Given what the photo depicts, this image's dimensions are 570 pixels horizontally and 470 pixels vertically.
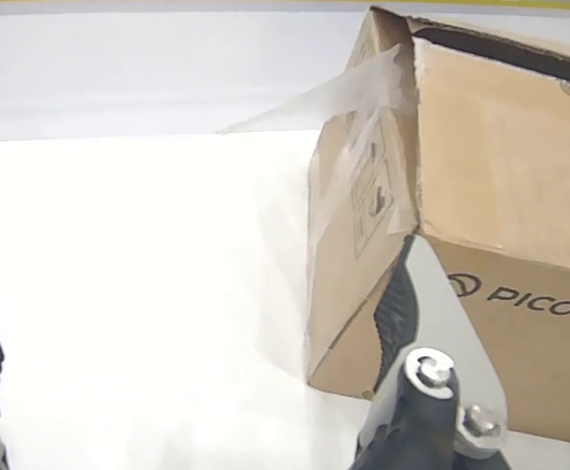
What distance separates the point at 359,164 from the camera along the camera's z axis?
1.006 feet

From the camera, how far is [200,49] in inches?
70.81

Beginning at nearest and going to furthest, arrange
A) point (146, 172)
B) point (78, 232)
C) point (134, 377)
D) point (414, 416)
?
point (414, 416) → point (134, 377) → point (78, 232) → point (146, 172)

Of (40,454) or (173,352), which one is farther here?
(173,352)

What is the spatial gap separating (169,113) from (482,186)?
1.416 metres

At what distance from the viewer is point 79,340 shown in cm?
30.2

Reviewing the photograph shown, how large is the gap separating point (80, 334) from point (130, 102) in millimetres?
1356

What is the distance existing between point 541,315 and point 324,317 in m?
0.119

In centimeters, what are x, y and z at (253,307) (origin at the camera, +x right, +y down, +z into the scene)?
(-2.4, 5.5, 35.7)

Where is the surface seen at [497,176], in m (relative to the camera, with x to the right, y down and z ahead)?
(0.093, -0.026, 0.230)

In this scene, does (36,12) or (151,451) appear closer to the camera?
(151,451)

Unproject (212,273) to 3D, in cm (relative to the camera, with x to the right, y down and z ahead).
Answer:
(-5.7, 3.1, 36.8)

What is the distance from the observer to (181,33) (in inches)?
72.64

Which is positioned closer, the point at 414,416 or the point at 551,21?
the point at 414,416

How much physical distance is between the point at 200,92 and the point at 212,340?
4.685 ft

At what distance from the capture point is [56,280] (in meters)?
0.324

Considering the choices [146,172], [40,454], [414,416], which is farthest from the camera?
[146,172]

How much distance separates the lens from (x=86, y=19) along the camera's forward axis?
5.799ft

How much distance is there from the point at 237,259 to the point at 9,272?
7.16 inches

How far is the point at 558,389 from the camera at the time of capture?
0.970 feet

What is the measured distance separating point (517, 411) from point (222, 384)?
182mm

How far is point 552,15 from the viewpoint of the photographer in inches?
110.12

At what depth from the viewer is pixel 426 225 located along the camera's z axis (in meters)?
0.205
